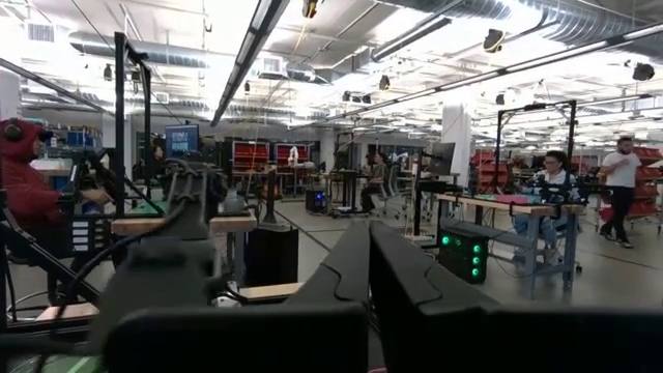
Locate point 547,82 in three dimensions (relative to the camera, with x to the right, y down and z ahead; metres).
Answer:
(3.175, -1.500, 4.883)

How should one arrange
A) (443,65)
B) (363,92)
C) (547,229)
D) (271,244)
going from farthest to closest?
(363,92), (443,65), (547,229), (271,244)

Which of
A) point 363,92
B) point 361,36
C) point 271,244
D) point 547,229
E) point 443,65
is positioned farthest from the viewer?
point 363,92

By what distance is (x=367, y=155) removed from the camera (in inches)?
215.91

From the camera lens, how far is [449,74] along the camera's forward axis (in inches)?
196.51

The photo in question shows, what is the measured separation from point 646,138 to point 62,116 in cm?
861.8

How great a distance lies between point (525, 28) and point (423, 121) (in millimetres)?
2495

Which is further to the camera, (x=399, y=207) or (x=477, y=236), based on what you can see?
(x=399, y=207)

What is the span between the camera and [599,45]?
3320 mm

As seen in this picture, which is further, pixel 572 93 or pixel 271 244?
pixel 572 93

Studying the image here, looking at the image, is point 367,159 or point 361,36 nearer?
point 361,36

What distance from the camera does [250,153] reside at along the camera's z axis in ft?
17.204

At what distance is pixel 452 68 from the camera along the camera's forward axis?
4772 millimetres

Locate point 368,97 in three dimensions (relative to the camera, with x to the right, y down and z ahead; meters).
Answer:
(0.597, -1.383, 5.352)

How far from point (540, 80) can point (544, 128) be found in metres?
0.839

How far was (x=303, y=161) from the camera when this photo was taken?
213.58 inches

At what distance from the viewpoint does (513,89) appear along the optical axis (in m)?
4.917

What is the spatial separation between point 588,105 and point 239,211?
5.352 metres

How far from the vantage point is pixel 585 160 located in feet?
16.374

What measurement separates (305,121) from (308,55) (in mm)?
1048

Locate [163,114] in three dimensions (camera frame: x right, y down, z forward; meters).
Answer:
(-2.525, -1.060, 5.044)

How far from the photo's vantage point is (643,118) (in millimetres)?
4882

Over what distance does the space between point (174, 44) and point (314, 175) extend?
271.2cm
